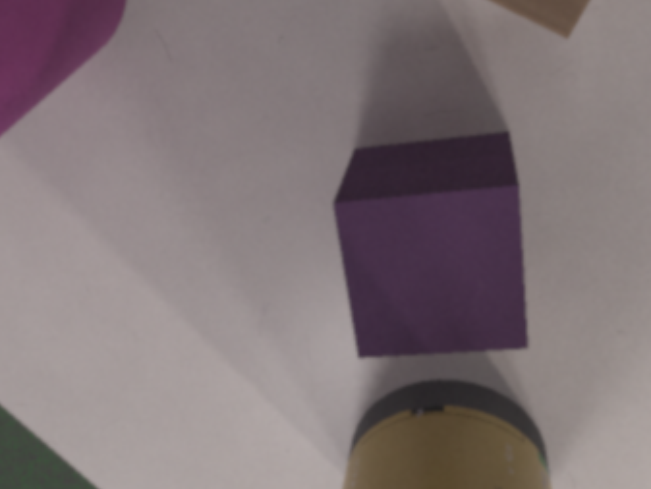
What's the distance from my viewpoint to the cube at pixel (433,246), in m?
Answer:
~0.195m
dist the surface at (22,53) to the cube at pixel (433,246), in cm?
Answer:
~9.9cm
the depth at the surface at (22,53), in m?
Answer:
~0.156m
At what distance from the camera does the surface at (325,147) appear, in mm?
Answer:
~235mm
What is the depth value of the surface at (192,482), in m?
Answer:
~0.295m
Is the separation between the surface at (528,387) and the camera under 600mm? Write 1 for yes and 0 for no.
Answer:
1
